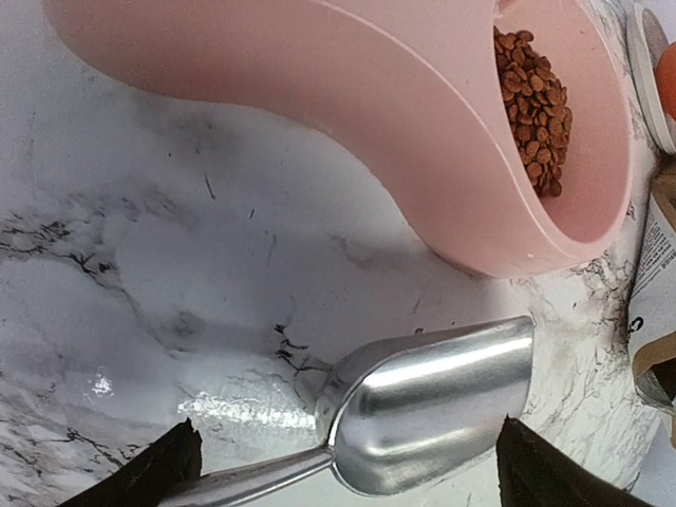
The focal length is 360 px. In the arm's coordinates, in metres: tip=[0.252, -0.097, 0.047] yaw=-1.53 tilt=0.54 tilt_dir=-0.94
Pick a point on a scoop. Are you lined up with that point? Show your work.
Scoop: at (414, 406)
Where the gripper would land: (329, 423)
Gap right in the picture ≈ 0.031 m
Gap up in the picture ≈ -0.001 m
Picture right, in the arm's axes = (cos(yaw), sin(yaw)) = (cos(-1.53), sin(-1.53)) = (0.041, -0.999)
Picture up, in the arm's axes = (-sin(yaw), cos(yaw)) = (0.999, 0.041)
Move = gap right * picture right + gap up * picture up = 0.031 * (0.041, -0.999) + (-0.001) * (0.999, 0.041) = (0.000, -0.031) m
New position = tip + move = (0.252, -0.097) + (0.000, -0.031) = (0.252, -0.128) m
Length of the move = sqrt(0.000^2 + (-0.031)^2) = 0.031 m
Lined up (within 0.02 m)? 0.031 >= 0.02, so no
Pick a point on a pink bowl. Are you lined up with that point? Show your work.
Pink bowl: at (393, 78)
Where the gripper would land: (329, 423)
Gap right in the picture ≈ 0.017 m
Gap up in the picture ≈ 0.102 m
Picture right, in the arm's axes = (cos(yaw), sin(yaw)) = (cos(-1.53), sin(-1.53)) = (0.041, -0.999)
Picture up, in the arm's axes = (-sin(yaw), cos(yaw)) = (0.999, 0.041)
Move = gap right * picture right + gap up * picture up = 0.017 * (0.041, -0.999) + 0.102 * (0.999, 0.041) = (0.103, -0.013) m
New position = tip + move = (0.252, -0.097) + (0.103, -0.013) = (0.355, -0.110) m
Length of the move = sqrt(0.103^2 + (-0.013)^2) = 0.104 m
Lined up (within 0.02 m)? 0.104 >= 0.02, so no
